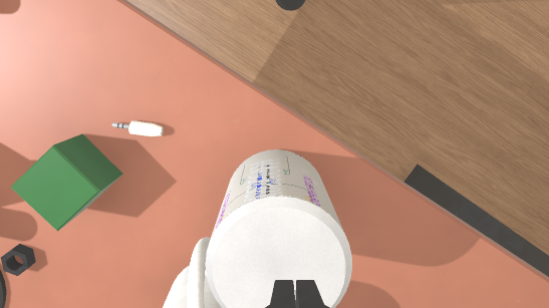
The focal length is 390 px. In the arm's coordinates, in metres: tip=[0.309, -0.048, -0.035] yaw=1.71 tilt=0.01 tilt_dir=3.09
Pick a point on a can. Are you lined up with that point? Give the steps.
Can: at (276, 234)
Going straight down, the gripper lands at: (290, 259)
Error right in the picture: about -0.007 m
Error up in the picture: about 0.014 m
Picture right, in the arm's axes = (cos(yaw), sin(yaw)) = (cos(1.71), sin(1.71)) = (-0.139, 0.990)
Picture up, in the arm's axes = (-sin(yaw), cos(yaw)) = (-0.990, -0.139)
Move = error right * picture right + error up * picture up = -0.007 * (-0.139, 0.990) + 0.014 * (-0.990, -0.139) = (-0.013, -0.009) m
Target = tip + move = (0.309, -0.048) + (-0.013, -0.009) = (0.296, -0.057) m
Length of the move = sqrt((-0.013)^2 + (-0.009)^2) = 0.016 m
Lined up (within 0.02 m)? 0.016 < 0.02, so yes
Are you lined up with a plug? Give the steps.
Plug: at (140, 128)
Going straight down, the gripper lands at: (290, 259)
Error right in the picture: about -0.103 m
Error up in the picture: about 0.048 m
Picture right, in the arm's axes = (cos(yaw), sin(yaw)) = (cos(1.71), sin(1.71)) = (-0.139, 0.990)
Picture up, in the arm's axes = (-sin(yaw), cos(yaw)) = (-0.990, -0.139)
Move = error right * picture right + error up * picture up = -0.103 * (-0.139, 0.990) + 0.048 * (-0.990, -0.139) = (-0.033, -0.109) m
Target = tip + move = (0.309, -0.048) + (-0.033, -0.109) = (0.276, -0.157) m
Length of the move = sqrt((-0.033)^2 + (-0.109)^2) = 0.114 m
Lined up (within 0.02 m)? 0.114 >= 0.02, so no
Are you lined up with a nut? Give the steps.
Nut: at (13, 264)
Going straight down, the gripper lands at: (290, 259)
Error right in the picture: about -0.211 m
Error up in the picture: about -0.061 m
Picture right, in the arm's axes = (cos(yaw), sin(yaw)) = (cos(1.71), sin(1.71)) = (-0.139, 0.990)
Picture up, in the arm's axes = (-sin(yaw), cos(yaw)) = (-0.990, -0.139)
Move = error right * picture right + error up * picture up = -0.211 * (-0.139, 0.990) + (-0.061) * (-0.990, -0.139) = (0.090, -0.200) m
Target = tip + move = (0.309, -0.048) + (0.090, -0.200) = (0.399, -0.248) m
Length of the move = sqrt(0.090^2 + (-0.200)^2) = 0.219 m
Lined up (within 0.02 m)? 0.219 >= 0.02, so no
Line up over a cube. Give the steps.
Cube: at (66, 181)
Going straight down, the gripper lands at: (290, 259)
Error right in the picture: about -0.143 m
Error up in the picture: about 0.018 m
Picture right, in the arm's axes = (cos(yaw), sin(yaw)) = (cos(1.71), sin(1.71)) = (-0.139, 0.990)
Picture up, in the arm's axes = (-sin(yaw), cos(yaw)) = (-0.990, -0.139)
Move = error right * picture right + error up * picture up = -0.143 * (-0.139, 0.990) + 0.018 * (-0.990, -0.139) = (0.002, -0.144) m
Target = tip + move = (0.309, -0.048) + (0.002, -0.144) = (0.311, -0.192) m
Length of the move = sqrt(0.002^2 + (-0.144)^2) = 0.144 m
Lined up before moving (within 0.02 m)? 0.144 >= 0.02, so no
